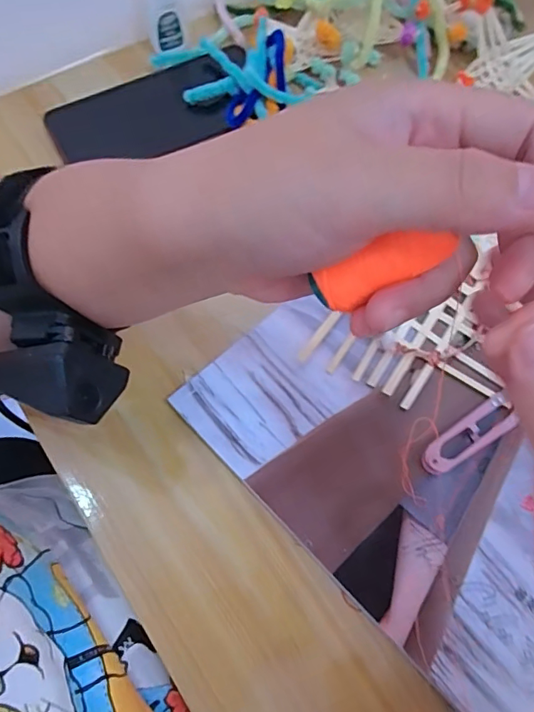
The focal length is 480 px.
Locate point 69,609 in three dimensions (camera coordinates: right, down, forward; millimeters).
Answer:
(-92, 119, 219)

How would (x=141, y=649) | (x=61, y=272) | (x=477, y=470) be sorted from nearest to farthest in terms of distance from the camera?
(x=61, y=272)
(x=141, y=649)
(x=477, y=470)

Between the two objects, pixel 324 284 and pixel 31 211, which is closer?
pixel 324 284

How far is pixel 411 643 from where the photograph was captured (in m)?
0.24

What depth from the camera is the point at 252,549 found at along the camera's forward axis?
26.8cm

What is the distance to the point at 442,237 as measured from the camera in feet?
0.51

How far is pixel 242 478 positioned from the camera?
27.6 centimetres

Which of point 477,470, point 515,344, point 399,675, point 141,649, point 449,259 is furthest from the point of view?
point 477,470

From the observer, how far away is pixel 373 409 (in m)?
0.30

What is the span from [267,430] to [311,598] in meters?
0.10

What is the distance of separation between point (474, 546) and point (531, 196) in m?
0.21

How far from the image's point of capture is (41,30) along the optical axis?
414 millimetres

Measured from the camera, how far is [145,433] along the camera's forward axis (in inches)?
11.89

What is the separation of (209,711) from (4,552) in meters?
0.14

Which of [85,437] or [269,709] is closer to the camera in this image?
[269,709]

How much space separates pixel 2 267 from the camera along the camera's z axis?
0.673ft

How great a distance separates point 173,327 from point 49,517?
141mm

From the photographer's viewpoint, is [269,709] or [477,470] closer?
[269,709]

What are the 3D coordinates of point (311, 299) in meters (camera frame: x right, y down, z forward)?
(0.030, -0.035, 0.324)

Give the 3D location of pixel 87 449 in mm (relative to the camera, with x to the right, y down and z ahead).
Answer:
(-111, 60, 303)

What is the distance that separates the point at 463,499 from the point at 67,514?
0.811ft

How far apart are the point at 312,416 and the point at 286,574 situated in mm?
95

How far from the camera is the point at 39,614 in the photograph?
8.01 inches
